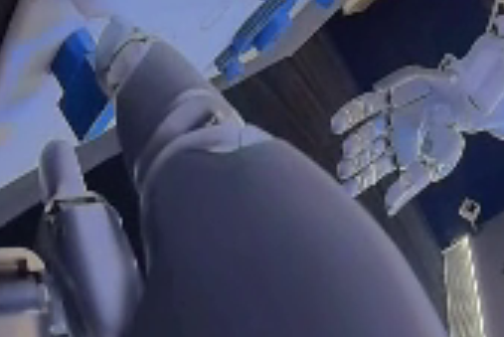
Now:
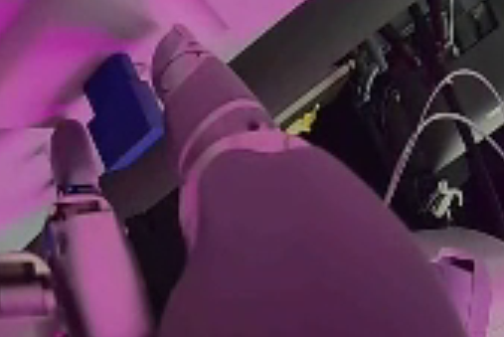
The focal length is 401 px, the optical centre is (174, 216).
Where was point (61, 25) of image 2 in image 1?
out of view
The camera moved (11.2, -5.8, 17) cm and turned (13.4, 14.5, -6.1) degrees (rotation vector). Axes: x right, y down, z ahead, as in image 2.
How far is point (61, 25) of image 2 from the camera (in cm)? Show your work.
Match in image 1: out of view, so can't triangulate
Estimated depth ≈ 9.5 cm
